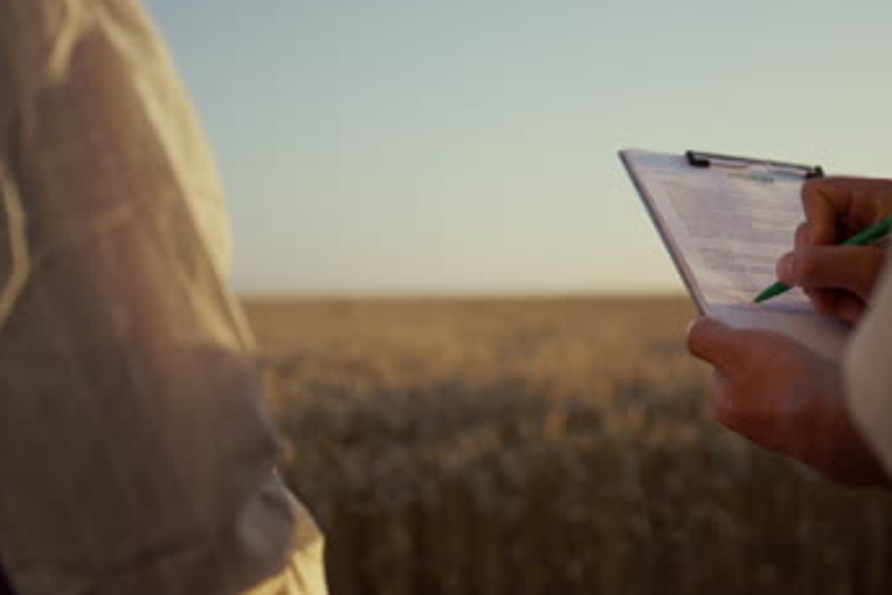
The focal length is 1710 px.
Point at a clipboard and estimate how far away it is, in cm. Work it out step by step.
Pixel: (732, 236)
Endpoints: (634, 148), (831, 355)
Apparent size = √((831 − 634)² + (355 − 148)²) = 286 px
Physical size ≈ 22.3 cm
Distance = focal length × physical size ÷ apparent size = 1710 × 22.3 ÷ 286 = 133.3 cm
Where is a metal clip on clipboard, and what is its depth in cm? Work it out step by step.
Pixel: (751, 164)
Endpoints: (686, 156), (823, 172)
Apparent size = √((823 − 686)² + (172 − 156)²) = 138 px
Physical size ≈ 11.5 cm
Distance = focal length × physical size ÷ apparent size = 1710 × 11.5 ÷ 138 = 142.5 cm
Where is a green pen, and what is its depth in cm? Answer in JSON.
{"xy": [849, 241], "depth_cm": 125.1}
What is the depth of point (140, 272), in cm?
94.3
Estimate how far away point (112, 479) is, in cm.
93.9
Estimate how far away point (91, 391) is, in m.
0.931
